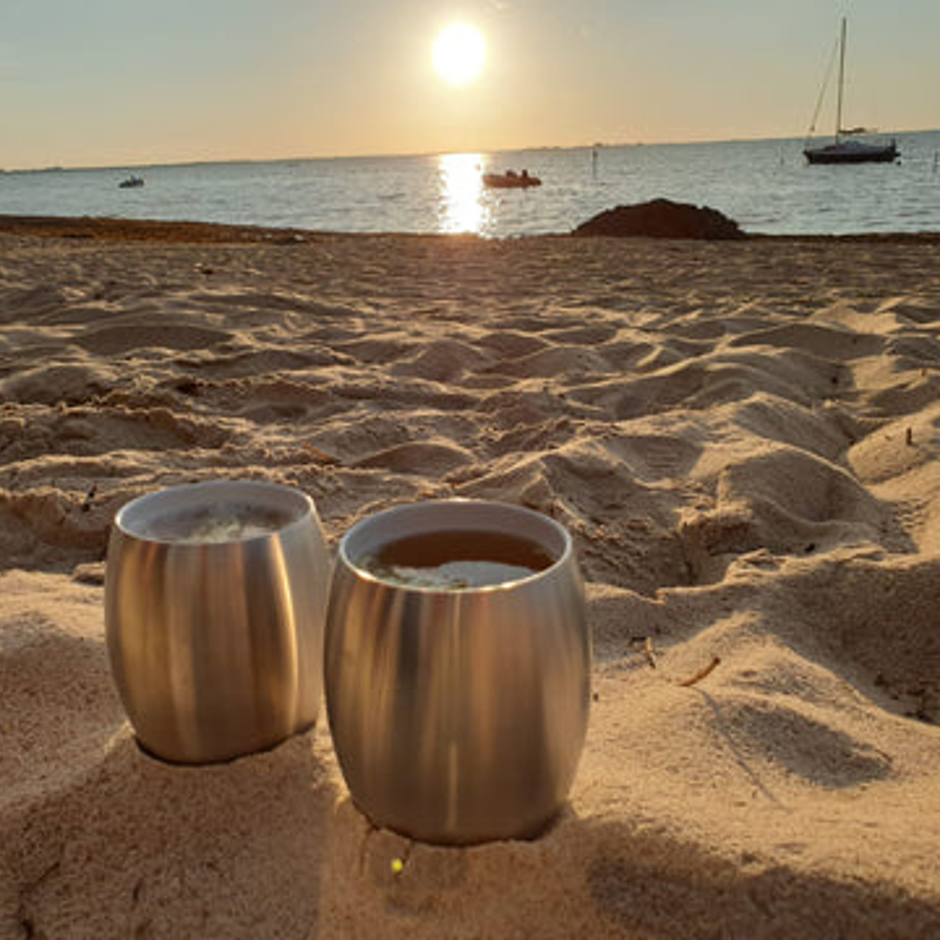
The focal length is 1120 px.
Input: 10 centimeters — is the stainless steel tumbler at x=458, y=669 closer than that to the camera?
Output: no
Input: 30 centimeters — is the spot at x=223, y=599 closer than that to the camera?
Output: no
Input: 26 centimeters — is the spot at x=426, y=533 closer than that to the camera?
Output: no
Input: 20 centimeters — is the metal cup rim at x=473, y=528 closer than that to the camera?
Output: no
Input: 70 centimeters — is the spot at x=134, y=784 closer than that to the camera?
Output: yes
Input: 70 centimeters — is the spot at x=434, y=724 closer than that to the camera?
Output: yes
